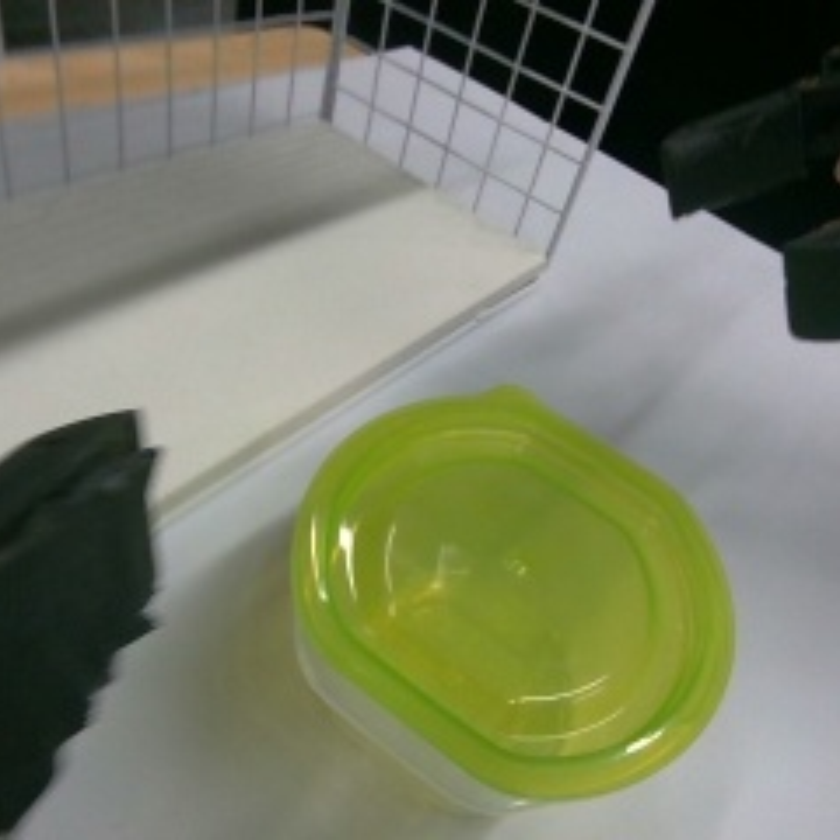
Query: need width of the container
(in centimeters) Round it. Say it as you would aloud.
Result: ten centimetres
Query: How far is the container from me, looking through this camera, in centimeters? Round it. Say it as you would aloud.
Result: eighteen centimetres
